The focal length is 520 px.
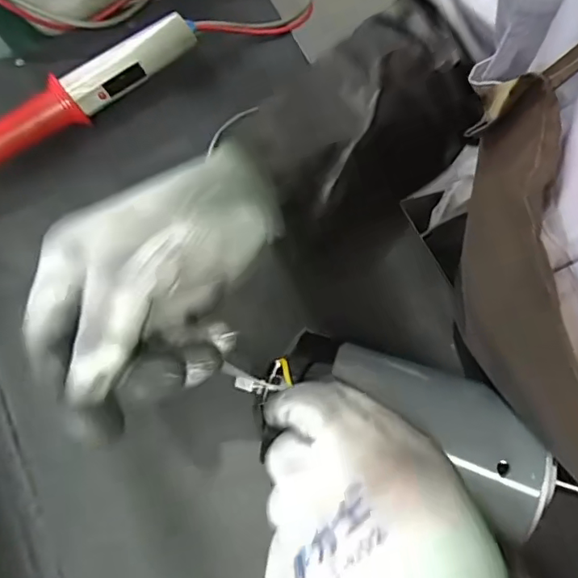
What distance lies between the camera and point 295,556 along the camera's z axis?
0.729 feet

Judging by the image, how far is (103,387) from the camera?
247 millimetres

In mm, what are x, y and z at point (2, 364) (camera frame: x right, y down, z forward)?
(-184, 47, 387)

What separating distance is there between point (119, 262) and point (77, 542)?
209mm

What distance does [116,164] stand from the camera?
1.422 ft

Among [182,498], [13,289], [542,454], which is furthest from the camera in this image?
[13,289]

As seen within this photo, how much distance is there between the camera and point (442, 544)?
20.6cm

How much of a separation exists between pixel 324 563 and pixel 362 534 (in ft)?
0.06

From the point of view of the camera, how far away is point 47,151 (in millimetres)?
427

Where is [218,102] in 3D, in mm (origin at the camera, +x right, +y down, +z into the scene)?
(-59, -164, 460)

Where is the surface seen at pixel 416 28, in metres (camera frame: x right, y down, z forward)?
(0.076, -0.155, 0.291)

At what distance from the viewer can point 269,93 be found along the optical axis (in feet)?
1.53

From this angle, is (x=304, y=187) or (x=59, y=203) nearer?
(x=304, y=187)

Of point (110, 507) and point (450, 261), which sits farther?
point (450, 261)

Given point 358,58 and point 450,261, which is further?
point 450,261

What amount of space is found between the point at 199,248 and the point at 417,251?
0.17 m

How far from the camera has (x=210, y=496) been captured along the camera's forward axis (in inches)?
14.17

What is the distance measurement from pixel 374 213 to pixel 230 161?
11.4 centimetres

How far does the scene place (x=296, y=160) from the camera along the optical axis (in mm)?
265

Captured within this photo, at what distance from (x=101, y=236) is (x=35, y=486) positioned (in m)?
0.21

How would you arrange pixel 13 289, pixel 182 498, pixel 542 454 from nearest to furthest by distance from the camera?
pixel 542 454 → pixel 182 498 → pixel 13 289

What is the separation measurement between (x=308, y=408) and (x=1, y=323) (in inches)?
10.04

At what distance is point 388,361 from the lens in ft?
1.02
